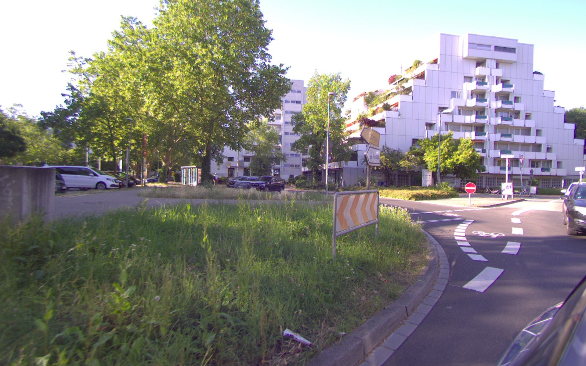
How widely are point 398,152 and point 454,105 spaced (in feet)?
50.5

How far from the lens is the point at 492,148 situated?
52462 millimetres

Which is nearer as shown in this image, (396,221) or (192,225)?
(192,225)

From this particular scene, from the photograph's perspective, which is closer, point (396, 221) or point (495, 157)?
point (396, 221)

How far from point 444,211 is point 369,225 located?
8.56 meters

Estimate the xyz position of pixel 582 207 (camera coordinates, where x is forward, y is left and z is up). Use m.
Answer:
(8.01, -7.76, -0.71)

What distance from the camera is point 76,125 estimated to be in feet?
99.5

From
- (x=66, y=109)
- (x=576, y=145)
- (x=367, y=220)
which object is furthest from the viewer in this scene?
(x=576, y=145)

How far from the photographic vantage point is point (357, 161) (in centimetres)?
4903

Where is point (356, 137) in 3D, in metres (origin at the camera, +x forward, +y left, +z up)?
(50.90, -11.24, 6.76)

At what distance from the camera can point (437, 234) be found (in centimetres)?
816

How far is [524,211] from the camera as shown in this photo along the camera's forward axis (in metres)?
13.8

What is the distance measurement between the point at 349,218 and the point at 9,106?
60.2m

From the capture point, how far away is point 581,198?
848 cm

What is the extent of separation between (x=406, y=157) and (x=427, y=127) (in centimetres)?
1446

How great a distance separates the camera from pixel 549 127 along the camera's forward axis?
55.3 meters

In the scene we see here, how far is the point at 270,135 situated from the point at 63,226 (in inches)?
2705

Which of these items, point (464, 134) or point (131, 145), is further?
point (464, 134)

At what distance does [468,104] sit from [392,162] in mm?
21580

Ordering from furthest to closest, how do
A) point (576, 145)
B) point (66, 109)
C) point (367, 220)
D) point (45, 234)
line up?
point (576, 145) > point (66, 109) > point (367, 220) > point (45, 234)

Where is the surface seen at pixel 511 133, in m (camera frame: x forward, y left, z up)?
(52.17, -38.38, 7.59)

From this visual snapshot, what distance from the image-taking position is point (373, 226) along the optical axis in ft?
21.5

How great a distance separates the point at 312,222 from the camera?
6768 millimetres
